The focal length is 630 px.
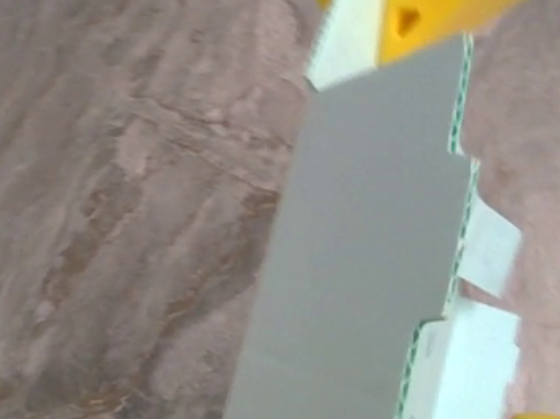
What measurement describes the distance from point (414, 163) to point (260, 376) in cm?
4.2

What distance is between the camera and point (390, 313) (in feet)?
0.291

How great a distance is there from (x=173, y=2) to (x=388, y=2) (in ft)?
1.557

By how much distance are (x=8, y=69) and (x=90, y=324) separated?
0.275 meters

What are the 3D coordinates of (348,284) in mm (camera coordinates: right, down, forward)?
(10, 11, 95)

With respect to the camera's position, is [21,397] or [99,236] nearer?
[21,397]

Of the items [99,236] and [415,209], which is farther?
[99,236]

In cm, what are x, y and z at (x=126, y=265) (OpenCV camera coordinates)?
(-11.5, 4.2, 45.9)

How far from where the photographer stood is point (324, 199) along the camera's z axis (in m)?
0.106

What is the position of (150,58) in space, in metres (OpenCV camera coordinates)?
(-0.115, -0.134, 0.545)

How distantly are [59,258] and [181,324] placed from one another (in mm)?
115

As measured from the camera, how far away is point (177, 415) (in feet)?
1.331

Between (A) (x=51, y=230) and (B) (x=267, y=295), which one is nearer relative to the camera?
(B) (x=267, y=295)

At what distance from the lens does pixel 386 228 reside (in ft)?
0.309

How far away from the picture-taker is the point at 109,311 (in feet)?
1.461

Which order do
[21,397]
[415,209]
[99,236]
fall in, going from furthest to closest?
[99,236] > [21,397] > [415,209]

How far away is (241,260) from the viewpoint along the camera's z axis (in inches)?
17.64

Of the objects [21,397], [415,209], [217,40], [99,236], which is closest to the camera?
[415,209]

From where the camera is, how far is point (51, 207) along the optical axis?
492 millimetres

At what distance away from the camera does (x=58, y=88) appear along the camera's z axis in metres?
0.547

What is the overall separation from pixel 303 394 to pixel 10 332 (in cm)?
41.4

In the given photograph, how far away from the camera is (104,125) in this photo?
1.707 feet
